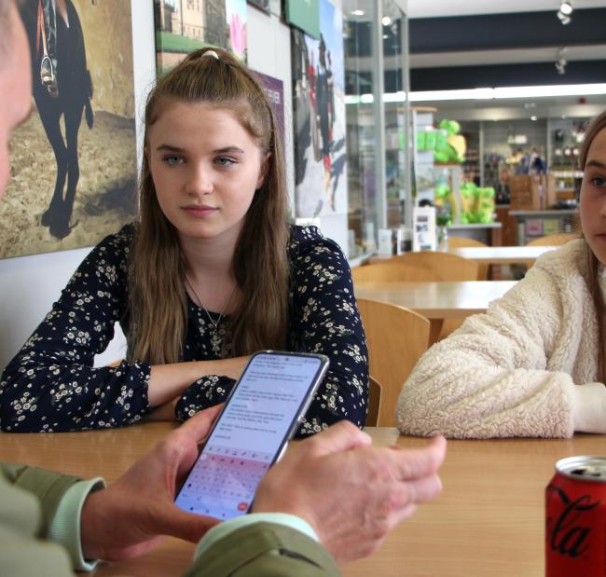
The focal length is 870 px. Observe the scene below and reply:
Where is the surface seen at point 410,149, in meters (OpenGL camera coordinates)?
(0.95, 1.22, -7.69)

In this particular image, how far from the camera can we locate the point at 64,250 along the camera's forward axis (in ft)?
6.63

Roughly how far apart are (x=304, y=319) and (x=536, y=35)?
9393 millimetres

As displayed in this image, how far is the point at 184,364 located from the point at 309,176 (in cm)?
278

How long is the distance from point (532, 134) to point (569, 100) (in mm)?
1812

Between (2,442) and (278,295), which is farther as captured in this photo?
(278,295)

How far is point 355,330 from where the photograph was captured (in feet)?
5.47

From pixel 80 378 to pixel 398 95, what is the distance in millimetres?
6069

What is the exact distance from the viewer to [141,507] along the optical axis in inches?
33.7

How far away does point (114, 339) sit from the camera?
2.33 metres

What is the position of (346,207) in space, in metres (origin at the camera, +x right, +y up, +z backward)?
(0.26, 0.48, -5.15)

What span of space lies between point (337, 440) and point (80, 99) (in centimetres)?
150

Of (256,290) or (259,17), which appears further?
(259,17)

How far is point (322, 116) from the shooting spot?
4.54 meters

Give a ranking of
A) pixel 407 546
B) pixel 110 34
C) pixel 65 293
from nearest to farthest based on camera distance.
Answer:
1. pixel 407 546
2. pixel 65 293
3. pixel 110 34

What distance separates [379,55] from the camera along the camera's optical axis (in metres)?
6.16

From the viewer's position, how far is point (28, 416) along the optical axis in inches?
58.5

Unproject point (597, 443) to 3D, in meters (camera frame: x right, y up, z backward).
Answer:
(0.44, -0.23, -1.30)

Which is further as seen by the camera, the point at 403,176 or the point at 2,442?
the point at 403,176

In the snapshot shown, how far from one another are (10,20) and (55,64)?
0.41m

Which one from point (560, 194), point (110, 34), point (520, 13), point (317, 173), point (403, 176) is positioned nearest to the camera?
point (110, 34)

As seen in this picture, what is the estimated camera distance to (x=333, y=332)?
1.64 metres

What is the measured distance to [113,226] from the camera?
87.6 inches
